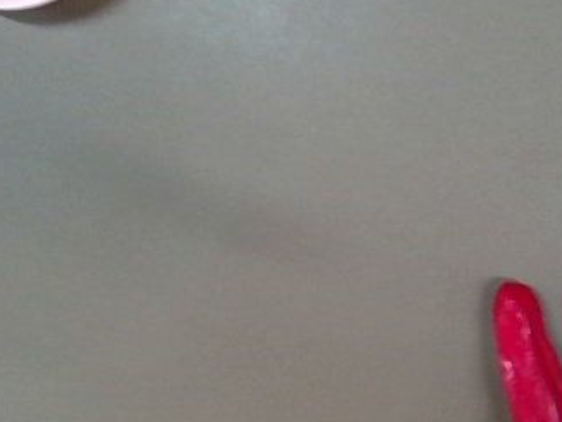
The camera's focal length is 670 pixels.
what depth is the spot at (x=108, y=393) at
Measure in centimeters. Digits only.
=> 51.2
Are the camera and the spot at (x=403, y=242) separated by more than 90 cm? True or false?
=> False
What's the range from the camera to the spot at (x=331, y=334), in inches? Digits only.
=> 17.7
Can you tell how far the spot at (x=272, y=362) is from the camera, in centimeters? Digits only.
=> 46.6
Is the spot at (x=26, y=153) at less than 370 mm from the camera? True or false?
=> False
